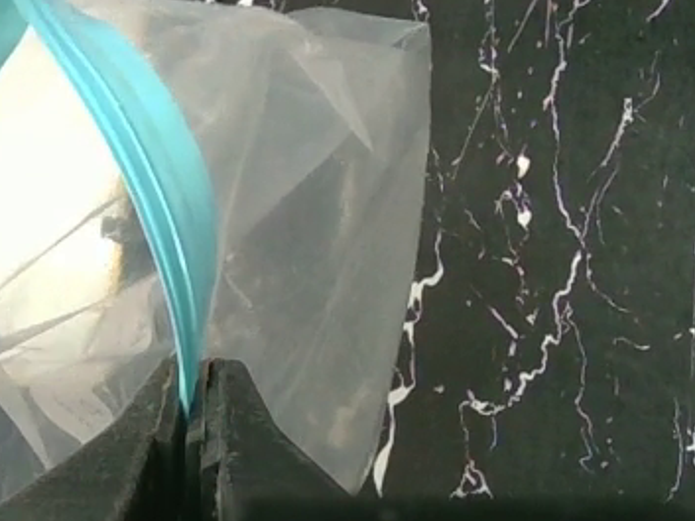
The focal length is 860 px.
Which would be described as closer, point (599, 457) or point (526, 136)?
point (599, 457)

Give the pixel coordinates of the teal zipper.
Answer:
(142, 134)

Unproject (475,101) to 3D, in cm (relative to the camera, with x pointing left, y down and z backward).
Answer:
(-5.4, -7.0, -38.6)

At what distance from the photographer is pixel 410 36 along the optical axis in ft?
1.35

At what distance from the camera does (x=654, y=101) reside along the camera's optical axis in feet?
1.11

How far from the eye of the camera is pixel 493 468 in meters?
0.36

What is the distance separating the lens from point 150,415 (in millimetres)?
110

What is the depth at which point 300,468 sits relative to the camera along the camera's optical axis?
9.4 centimetres

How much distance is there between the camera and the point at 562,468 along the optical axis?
0.34 m

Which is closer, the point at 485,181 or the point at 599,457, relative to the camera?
the point at 599,457

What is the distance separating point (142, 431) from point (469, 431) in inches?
11.00

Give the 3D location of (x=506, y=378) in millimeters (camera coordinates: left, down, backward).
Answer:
(-64, 49, -361)

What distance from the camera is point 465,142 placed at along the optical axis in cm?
38.6

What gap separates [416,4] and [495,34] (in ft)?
0.16

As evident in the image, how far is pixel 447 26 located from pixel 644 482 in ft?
0.70

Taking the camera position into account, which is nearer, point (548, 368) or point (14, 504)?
point (14, 504)

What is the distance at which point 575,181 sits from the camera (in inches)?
13.94

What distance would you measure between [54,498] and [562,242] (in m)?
0.30
